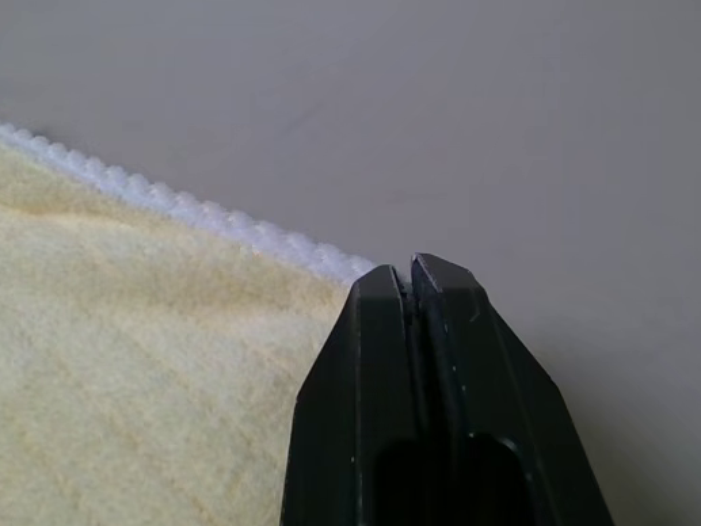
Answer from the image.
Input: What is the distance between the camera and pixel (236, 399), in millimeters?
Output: approximately 94 millimeters
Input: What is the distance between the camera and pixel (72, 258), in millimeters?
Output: approximately 124 millimeters
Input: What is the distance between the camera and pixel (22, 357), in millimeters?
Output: approximately 111 millimeters
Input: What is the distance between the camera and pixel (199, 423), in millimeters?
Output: approximately 92 millimeters
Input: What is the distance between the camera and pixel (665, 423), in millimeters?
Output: approximately 112 millimeters
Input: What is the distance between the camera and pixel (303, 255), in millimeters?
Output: approximately 115 millimeters
